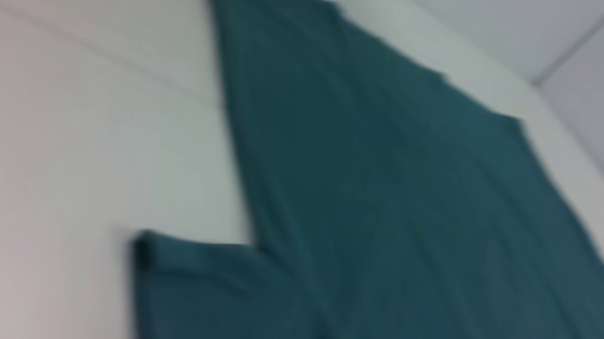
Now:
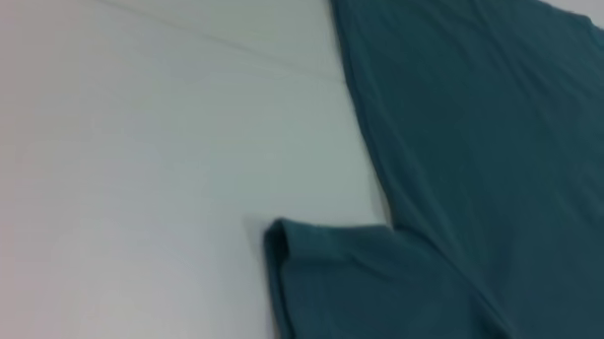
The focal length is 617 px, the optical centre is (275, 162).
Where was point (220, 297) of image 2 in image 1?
[83, 303]
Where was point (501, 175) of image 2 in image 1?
[355, 207]
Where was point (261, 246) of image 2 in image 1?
[125, 253]
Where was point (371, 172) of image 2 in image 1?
[239, 194]
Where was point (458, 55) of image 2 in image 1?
[329, 94]
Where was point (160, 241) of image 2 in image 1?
[27, 244]
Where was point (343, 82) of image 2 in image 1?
[222, 108]
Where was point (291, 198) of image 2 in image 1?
[162, 212]
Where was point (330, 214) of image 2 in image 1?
[197, 231]
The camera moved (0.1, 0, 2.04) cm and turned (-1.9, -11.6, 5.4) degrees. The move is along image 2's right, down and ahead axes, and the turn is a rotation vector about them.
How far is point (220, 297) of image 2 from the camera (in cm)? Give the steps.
Same point in image 1: (83, 303)
Lens distortion: small
Corrected for the turn = (83, 303) rotated by (1.9, 11.6, -5.4) degrees = (227, 288)
Disparity in y = 288 - 297 = -9 px, too small to triangulate
Depth by eye ≈ 22.8 cm
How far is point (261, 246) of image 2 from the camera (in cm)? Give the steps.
Same point in image 1: (125, 253)
Lens distortion: small
Corrected for the turn = (125, 253) rotated by (1.9, 11.6, -5.4) degrees = (261, 238)
Disparity in y = 238 - 246 = -8 px, too small to triangulate
Depth by eye ≈ 25.6 cm
